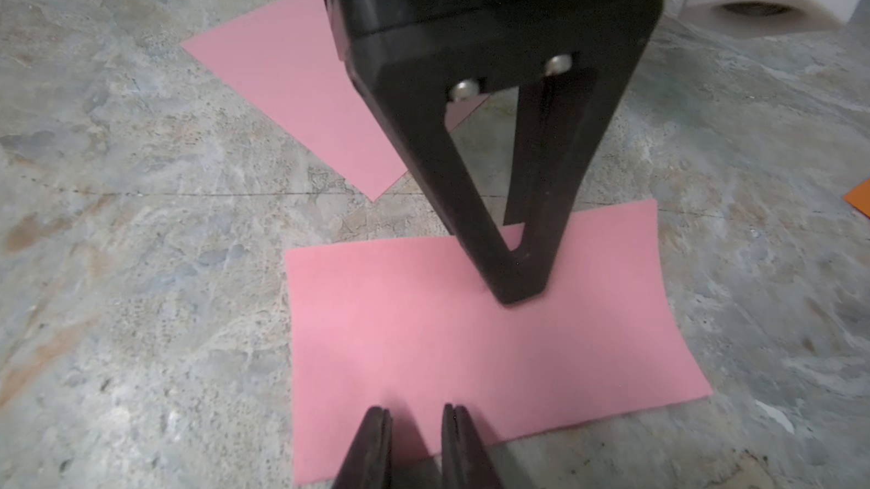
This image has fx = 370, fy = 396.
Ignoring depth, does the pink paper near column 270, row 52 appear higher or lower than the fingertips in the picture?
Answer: higher
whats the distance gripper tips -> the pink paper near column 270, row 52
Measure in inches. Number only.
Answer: 6.6
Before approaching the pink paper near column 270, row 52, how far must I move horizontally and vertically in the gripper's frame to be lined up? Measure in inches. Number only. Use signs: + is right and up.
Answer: -2.7, 3.1
